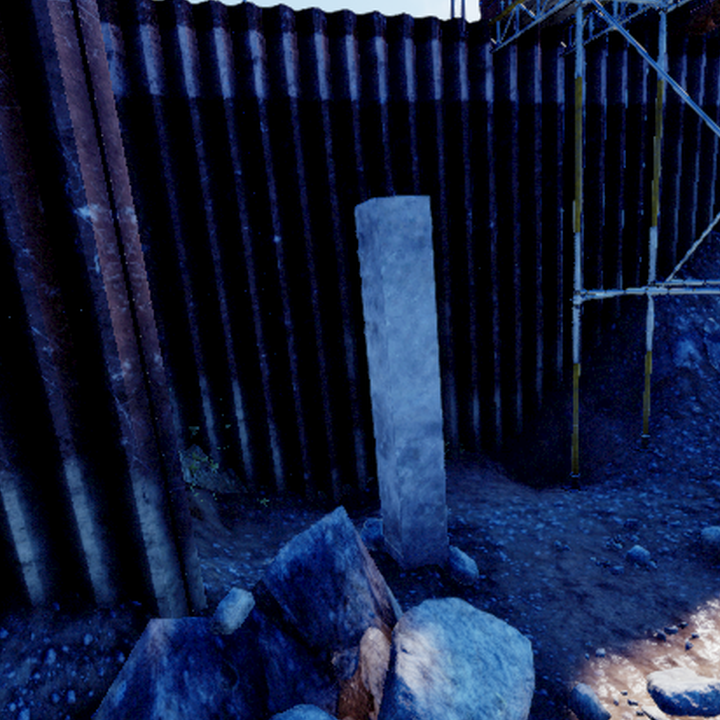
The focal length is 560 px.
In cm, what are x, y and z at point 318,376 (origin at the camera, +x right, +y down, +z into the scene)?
(-70, 33, 967)

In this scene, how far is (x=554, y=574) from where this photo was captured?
6494 millimetres

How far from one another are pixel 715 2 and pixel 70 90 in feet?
40.4

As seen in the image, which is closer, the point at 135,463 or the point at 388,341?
the point at 135,463

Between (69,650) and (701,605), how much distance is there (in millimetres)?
6162

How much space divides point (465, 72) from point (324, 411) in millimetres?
6201

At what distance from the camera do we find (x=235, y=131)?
882cm

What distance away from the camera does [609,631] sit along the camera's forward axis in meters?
5.35

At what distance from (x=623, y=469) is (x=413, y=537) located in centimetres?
484

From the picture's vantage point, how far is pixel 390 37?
969 cm

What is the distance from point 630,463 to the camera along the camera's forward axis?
941 centimetres

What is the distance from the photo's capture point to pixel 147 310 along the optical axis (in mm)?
5118

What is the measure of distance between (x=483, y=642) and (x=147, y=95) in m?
8.27

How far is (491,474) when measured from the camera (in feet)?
33.8

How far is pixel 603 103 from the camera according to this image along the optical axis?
11.1 meters

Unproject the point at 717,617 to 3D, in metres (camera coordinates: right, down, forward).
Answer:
(3.59, 2.59, 5.33)

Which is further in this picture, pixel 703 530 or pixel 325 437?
pixel 325 437

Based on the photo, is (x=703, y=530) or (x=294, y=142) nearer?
(x=703, y=530)

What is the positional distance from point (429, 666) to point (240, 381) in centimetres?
629

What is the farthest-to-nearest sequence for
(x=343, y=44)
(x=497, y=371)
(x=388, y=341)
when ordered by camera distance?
(x=497, y=371) > (x=343, y=44) > (x=388, y=341)

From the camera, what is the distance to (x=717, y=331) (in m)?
11.2

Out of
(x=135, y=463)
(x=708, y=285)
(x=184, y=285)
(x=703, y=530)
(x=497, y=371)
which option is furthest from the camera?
(x=708, y=285)

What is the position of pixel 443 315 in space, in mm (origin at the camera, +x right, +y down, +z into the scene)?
(1526, -758, 10430)
